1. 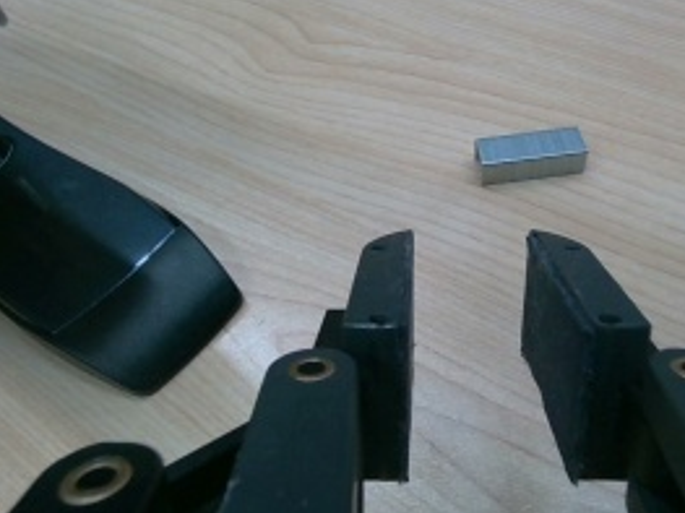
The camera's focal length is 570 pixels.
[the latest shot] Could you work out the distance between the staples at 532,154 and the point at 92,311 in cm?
Roughly 14 centimeters.
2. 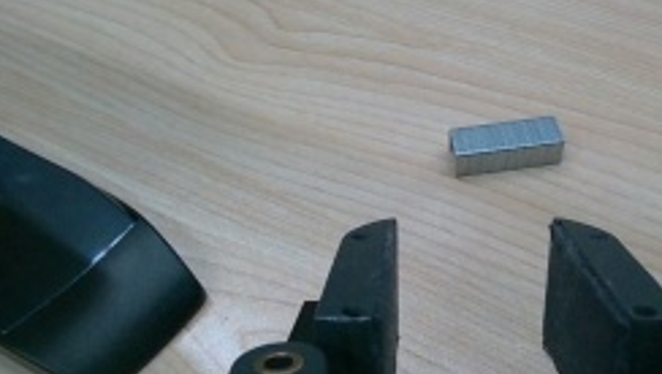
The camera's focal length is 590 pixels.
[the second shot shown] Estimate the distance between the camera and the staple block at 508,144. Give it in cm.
Roughly 18 centimeters.
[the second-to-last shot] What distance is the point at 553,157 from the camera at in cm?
Roughly 17 centimeters.
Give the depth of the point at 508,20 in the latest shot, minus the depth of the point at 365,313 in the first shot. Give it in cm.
16 centimeters.
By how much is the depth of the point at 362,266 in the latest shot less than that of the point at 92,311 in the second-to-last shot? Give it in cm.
8 centimeters.
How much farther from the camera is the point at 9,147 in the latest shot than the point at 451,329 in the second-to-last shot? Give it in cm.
5 centimeters.
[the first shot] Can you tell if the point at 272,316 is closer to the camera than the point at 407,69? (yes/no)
Yes.
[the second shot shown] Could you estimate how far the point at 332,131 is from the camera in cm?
Roughly 21 centimeters.
